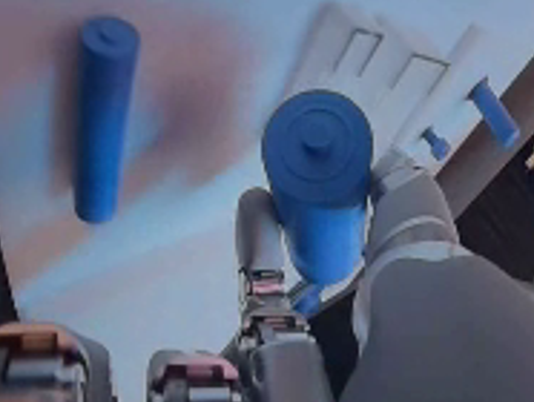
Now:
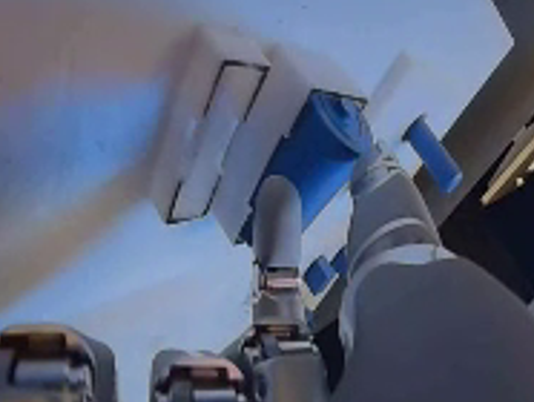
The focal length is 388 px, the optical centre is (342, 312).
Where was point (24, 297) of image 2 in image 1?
[163, 210]
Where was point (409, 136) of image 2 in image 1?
[472, 96]
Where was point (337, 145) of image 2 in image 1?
moved
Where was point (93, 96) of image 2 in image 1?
[252, 47]
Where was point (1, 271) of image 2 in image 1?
[152, 185]
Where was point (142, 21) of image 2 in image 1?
out of view
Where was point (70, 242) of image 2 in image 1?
[208, 166]
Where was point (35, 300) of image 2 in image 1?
[171, 214]
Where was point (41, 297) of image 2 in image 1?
[176, 212]
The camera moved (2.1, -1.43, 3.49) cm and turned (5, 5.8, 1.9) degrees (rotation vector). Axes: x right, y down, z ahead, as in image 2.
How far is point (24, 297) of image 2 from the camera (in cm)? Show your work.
Match in image 1: (163, 210)
Lens distortion: too large to triangulate
Estimated depth ≈ 10.8 cm
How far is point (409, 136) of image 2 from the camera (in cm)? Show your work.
Match in image 1: (472, 96)
Lens distortion: too large to triangulate
Estimated depth ≈ 23.9 cm
